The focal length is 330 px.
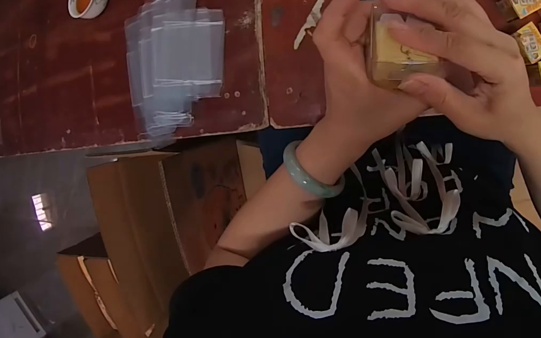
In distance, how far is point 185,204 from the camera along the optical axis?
2.230 ft

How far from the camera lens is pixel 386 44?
20.0 centimetres

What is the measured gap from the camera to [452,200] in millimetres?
263

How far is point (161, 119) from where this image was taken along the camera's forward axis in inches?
18.19

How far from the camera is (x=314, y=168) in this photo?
0.297m

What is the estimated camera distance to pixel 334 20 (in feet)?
0.626

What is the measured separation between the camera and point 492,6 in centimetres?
32.1

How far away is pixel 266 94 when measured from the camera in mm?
441
